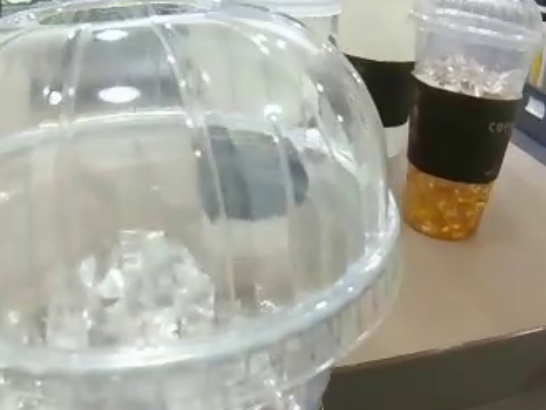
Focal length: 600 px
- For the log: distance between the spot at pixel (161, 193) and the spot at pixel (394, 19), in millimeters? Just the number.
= 435
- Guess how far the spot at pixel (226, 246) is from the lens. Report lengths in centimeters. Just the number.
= 7.3
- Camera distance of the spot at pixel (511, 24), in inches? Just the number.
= 13.3
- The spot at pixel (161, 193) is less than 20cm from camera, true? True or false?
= True.
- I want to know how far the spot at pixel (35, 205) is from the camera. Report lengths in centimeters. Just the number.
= 6.8
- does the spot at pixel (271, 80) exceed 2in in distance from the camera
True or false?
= True.
